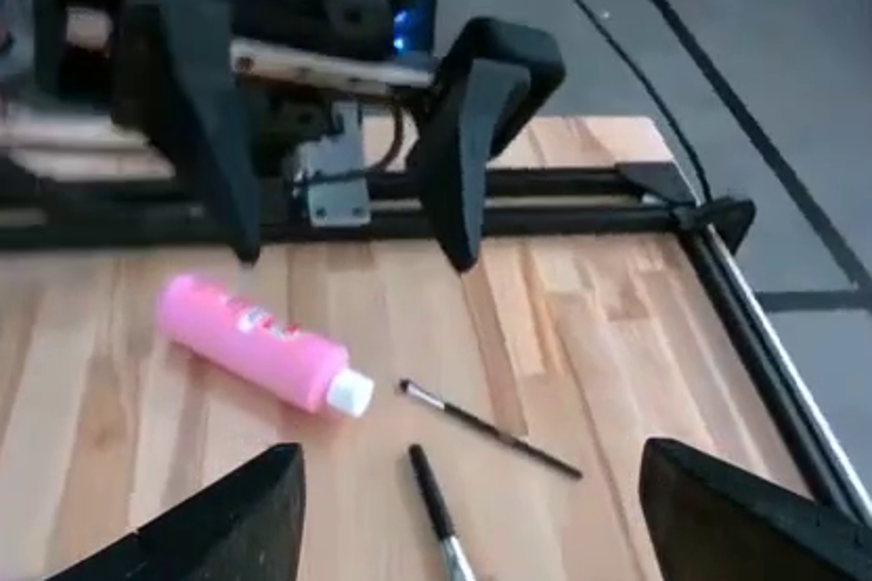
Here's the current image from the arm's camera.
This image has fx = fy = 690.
> If a pan meant to centre the pink squeeze bottle near (290, 359) went the right way but far too far, which edge of the view would the pink squeeze bottle near (290, 359) drift toward, left or right?
right
> Relative to the pink squeeze bottle near (290, 359), is steering to the left a move away from or toward it?
toward
